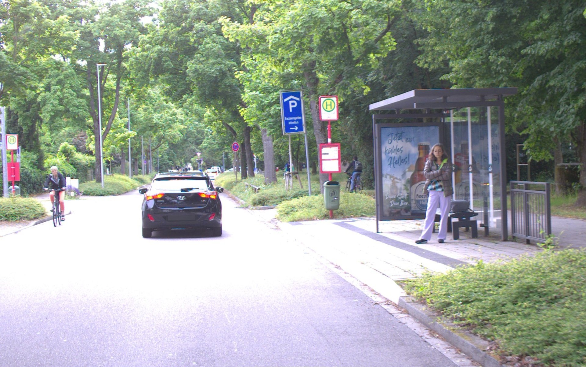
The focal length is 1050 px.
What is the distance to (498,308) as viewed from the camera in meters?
8.47

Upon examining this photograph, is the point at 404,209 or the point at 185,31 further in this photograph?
the point at 185,31

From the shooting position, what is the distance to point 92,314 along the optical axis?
10846mm

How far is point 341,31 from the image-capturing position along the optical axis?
2834 cm

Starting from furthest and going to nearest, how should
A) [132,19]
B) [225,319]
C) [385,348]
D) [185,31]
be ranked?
[132,19] > [185,31] > [225,319] > [385,348]

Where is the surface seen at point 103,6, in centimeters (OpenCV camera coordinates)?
(-1217, -1113, 6773)

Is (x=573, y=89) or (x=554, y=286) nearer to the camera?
(x=554, y=286)

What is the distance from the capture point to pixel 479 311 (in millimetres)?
8990

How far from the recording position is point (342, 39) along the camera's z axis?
28610 mm

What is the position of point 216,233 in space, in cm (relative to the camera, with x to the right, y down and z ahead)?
(-173, 123, 2426)

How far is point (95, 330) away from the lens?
9.73 metres

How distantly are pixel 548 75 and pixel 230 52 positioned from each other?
85.0ft

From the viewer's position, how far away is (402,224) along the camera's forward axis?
73.3 ft

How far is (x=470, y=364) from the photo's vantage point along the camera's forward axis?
811cm

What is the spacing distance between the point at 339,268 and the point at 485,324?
22.0 ft

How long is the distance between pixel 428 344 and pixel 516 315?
3.70 ft

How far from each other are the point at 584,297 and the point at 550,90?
19630mm

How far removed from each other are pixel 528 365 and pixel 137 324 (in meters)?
4.16

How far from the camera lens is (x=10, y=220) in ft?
106

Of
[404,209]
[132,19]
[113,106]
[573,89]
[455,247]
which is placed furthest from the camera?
[113,106]

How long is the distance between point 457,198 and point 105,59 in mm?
53884

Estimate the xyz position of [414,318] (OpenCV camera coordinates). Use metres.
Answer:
(1.23, 1.37, 10.43)

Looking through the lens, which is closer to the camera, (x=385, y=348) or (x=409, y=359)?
(x=409, y=359)
